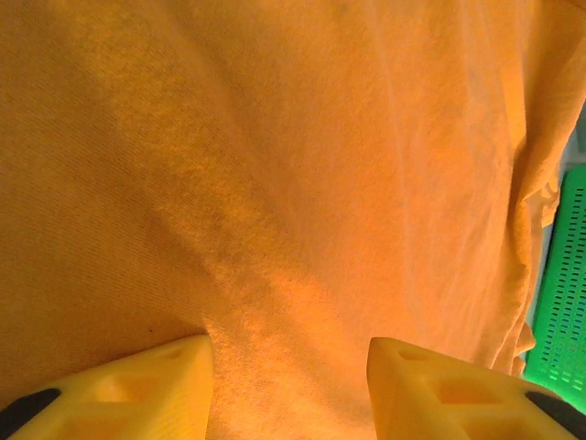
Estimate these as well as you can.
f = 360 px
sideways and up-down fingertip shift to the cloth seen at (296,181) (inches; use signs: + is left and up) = (-0.1, +1.4)
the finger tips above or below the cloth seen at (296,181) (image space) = below
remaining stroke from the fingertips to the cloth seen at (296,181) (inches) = 1.4
